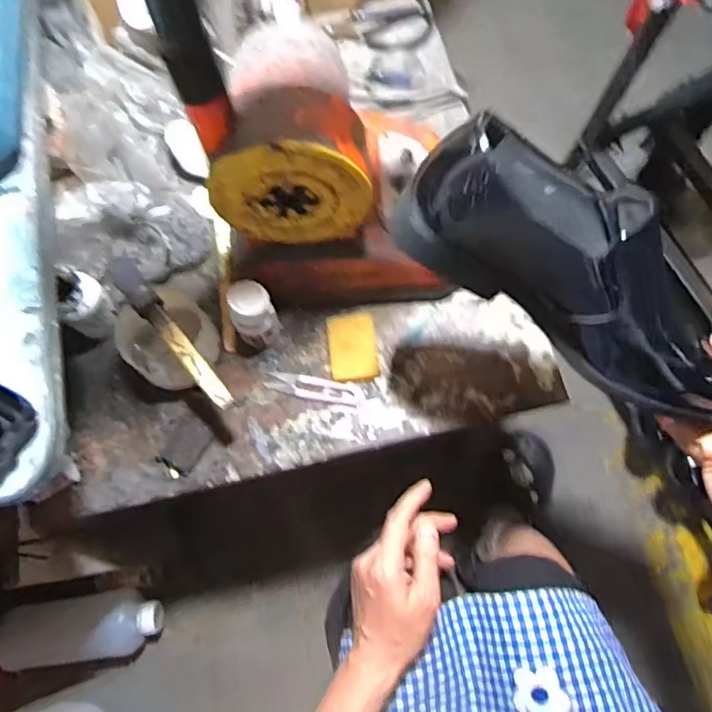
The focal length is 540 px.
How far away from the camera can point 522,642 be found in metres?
0.41

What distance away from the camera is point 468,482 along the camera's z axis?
0.91 meters

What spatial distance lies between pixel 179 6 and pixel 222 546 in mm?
779

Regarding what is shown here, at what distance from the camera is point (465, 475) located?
0.91m

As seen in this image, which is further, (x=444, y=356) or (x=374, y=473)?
(x=374, y=473)

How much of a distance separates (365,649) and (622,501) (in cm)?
67.4

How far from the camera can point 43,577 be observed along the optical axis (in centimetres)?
52.2

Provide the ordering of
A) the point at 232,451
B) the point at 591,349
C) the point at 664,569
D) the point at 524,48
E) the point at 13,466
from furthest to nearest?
the point at 524,48 > the point at 664,569 > the point at 232,451 > the point at 591,349 > the point at 13,466

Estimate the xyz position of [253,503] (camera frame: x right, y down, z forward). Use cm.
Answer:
(-17.2, 24.7, 90.6)

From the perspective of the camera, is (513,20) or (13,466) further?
(513,20)

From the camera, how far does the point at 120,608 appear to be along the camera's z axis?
0.79 meters

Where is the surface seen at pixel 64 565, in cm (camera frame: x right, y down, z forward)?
(-30.6, 22.0, 56.7)

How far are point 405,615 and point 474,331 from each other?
0.30 meters

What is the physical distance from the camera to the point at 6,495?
351 mm

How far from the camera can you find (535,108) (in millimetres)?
1031

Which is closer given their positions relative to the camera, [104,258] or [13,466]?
[13,466]

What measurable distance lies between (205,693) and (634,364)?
801mm

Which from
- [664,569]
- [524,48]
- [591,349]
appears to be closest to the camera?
[591,349]

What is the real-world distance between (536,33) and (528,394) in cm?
104.0

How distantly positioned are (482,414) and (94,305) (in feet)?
1.31

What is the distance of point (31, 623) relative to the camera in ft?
2.51

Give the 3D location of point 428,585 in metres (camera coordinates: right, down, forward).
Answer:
(0.053, 0.167, 0.393)

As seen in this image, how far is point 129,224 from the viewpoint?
58.2 centimetres
